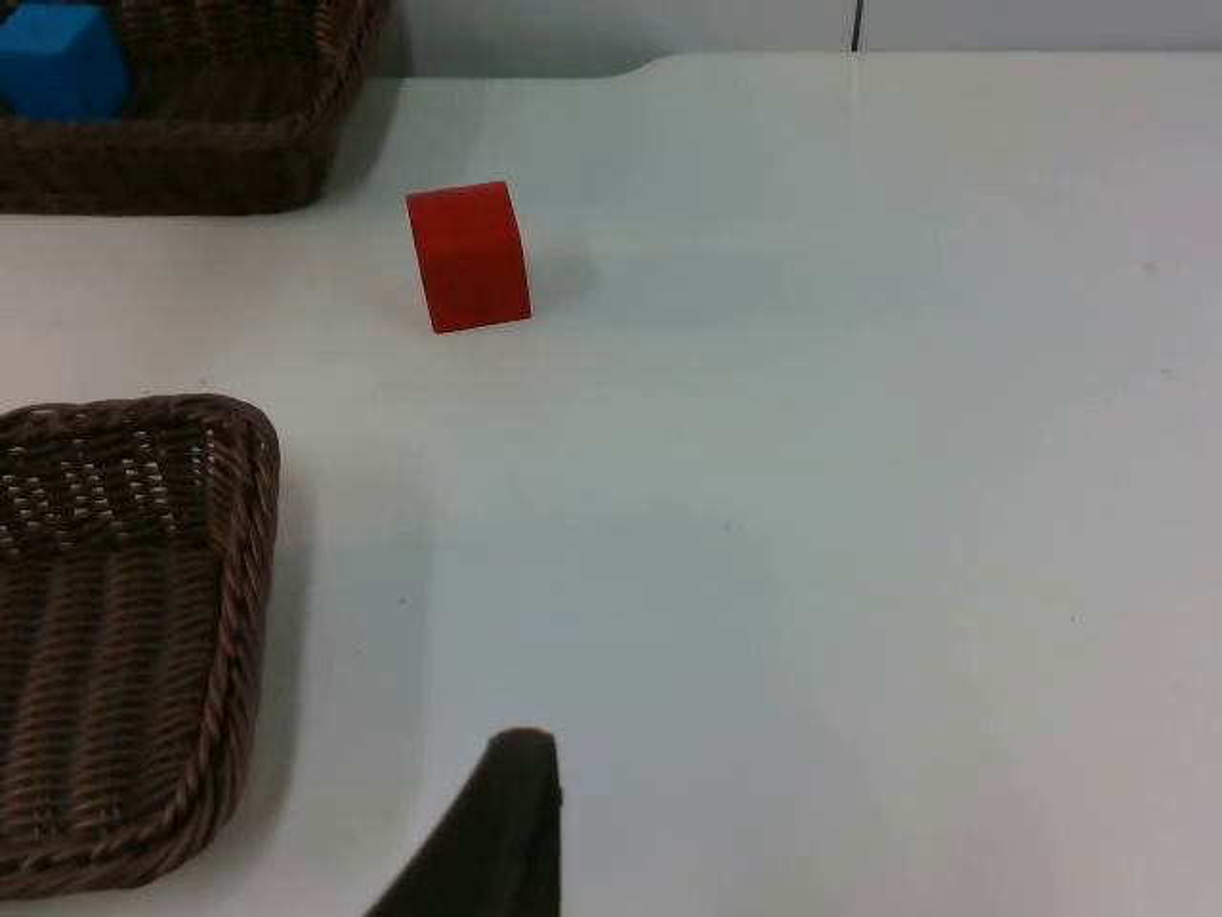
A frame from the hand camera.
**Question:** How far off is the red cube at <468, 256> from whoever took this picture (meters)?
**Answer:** 0.533

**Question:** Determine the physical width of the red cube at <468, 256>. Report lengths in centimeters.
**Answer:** 4.8

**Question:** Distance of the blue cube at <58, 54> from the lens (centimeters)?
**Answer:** 61.7

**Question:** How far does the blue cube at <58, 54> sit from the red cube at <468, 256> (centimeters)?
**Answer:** 27.0

